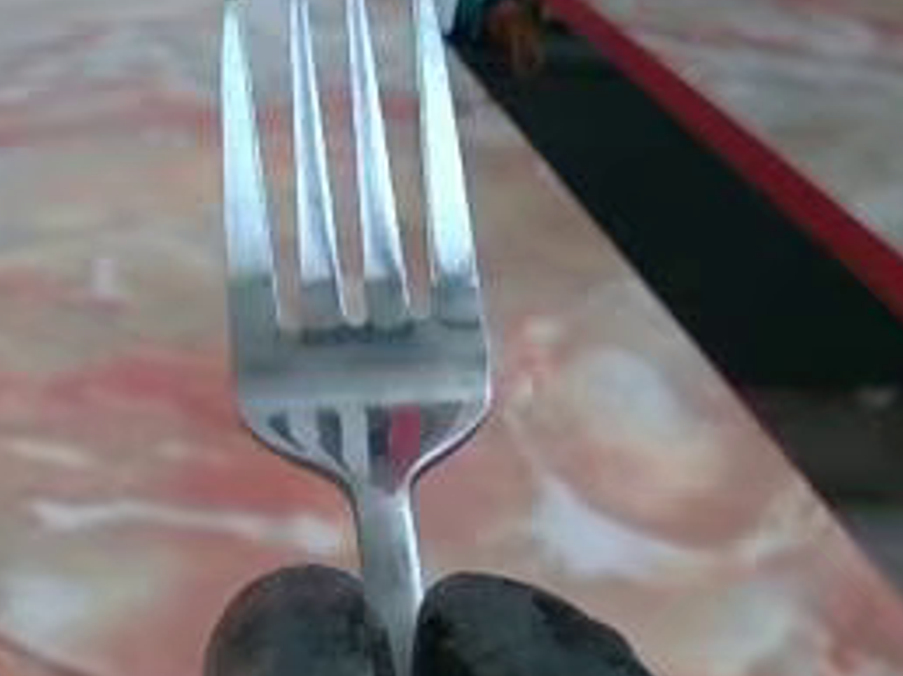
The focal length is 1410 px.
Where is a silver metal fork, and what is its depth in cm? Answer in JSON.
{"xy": [365, 397], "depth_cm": 12.6}
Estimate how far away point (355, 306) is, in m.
0.135
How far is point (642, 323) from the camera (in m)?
0.382
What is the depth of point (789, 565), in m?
0.290
